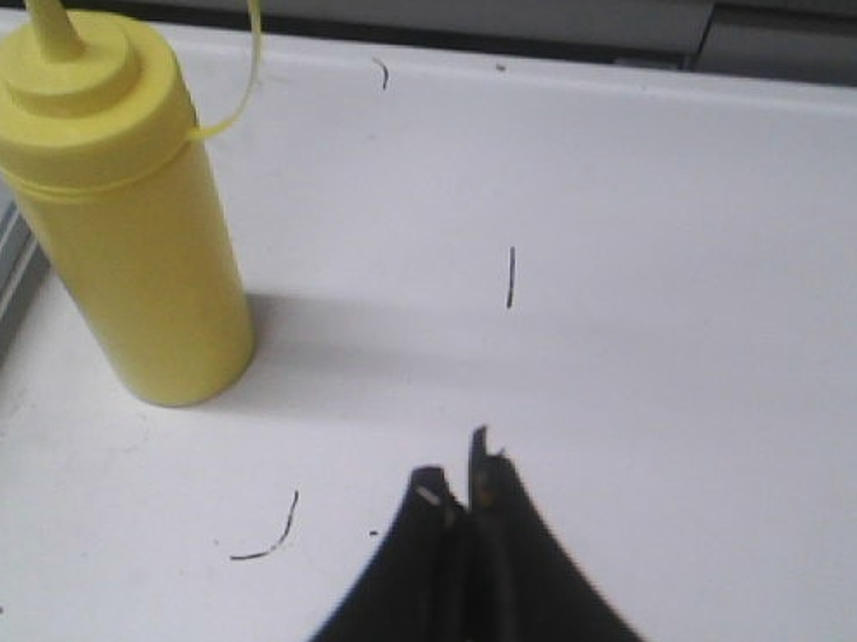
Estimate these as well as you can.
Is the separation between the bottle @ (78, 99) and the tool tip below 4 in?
no
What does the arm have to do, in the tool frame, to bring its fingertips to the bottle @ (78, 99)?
left 4.3 in; up 1.5 in; forward 5.8 in
